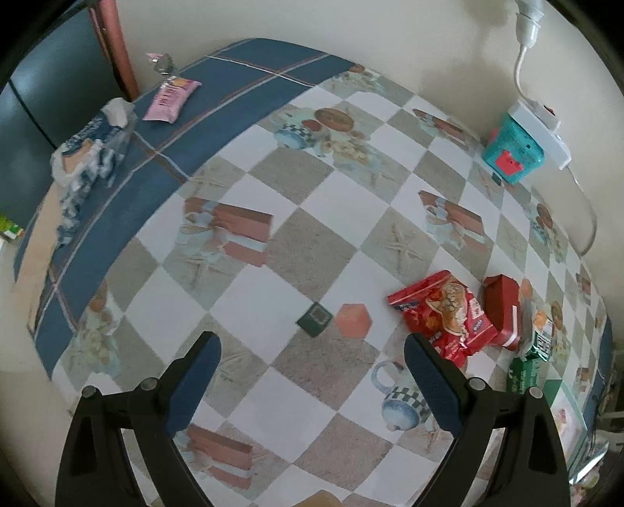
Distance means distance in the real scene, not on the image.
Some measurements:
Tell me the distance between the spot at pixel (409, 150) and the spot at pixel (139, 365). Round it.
approximately 0.38 meters

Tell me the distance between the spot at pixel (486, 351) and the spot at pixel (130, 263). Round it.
approximately 0.38 meters

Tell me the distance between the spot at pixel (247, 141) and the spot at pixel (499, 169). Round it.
approximately 0.37 meters

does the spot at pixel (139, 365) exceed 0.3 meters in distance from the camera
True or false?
false

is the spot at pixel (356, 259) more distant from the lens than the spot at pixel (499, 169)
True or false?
false

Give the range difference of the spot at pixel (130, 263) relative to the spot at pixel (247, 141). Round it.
approximately -0.05 meters

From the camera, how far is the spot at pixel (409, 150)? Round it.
approximately 0.26 meters

